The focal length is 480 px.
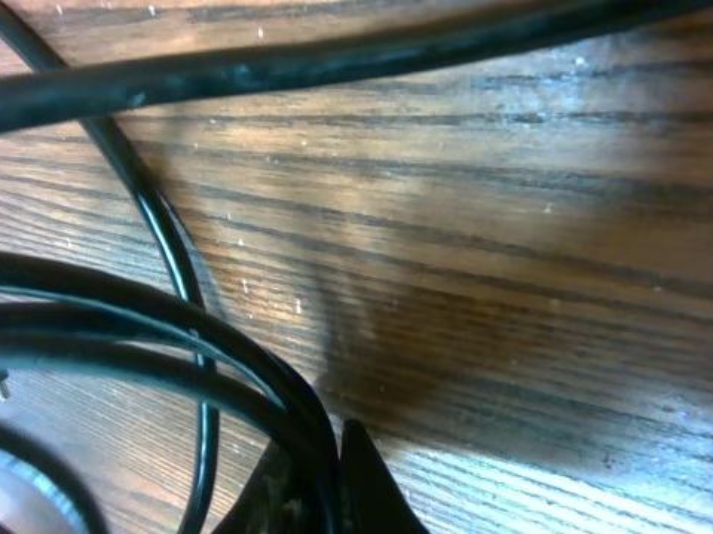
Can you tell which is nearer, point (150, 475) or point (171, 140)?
point (171, 140)

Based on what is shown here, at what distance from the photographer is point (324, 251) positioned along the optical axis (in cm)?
8.2

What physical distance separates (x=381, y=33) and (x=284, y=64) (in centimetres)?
1.5

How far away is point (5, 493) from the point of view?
0.322 metres

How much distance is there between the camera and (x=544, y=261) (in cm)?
6.5

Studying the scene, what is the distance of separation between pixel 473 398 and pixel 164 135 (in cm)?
7.2

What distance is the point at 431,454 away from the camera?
0.307ft

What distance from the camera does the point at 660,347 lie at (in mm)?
63

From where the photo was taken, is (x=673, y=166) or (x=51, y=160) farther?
(x=51, y=160)

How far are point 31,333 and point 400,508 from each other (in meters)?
0.052

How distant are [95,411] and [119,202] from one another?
100 mm

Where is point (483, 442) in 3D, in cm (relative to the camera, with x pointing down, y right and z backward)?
(3.1, 2.2, -8.6)

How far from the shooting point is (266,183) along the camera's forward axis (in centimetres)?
8.1

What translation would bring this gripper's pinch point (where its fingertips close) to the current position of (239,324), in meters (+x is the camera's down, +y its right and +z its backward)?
(-0.022, -0.021, -0.008)

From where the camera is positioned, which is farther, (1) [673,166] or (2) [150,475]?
(2) [150,475]

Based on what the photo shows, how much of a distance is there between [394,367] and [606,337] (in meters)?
0.035

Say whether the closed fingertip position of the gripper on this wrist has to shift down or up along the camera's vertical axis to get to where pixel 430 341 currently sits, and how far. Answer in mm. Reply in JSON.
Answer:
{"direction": "up", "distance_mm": 22}

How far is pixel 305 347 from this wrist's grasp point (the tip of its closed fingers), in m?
0.019

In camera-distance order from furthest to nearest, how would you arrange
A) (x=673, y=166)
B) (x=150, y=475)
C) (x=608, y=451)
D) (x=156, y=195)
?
(x=150, y=475) → (x=156, y=195) → (x=608, y=451) → (x=673, y=166)

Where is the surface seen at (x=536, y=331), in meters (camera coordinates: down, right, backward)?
(0.009, 0.026, -0.071)

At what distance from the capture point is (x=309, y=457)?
0.074 m

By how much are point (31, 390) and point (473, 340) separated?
0.635 feet

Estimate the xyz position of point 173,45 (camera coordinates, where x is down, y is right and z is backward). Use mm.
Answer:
(-36, -30, -77)

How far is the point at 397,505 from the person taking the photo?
0.061 metres

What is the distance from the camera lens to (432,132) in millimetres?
64

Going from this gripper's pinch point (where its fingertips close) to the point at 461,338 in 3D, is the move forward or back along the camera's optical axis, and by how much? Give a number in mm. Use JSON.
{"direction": "back", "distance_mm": 17}

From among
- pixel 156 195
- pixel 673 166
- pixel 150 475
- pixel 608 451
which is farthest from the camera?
pixel 150 475
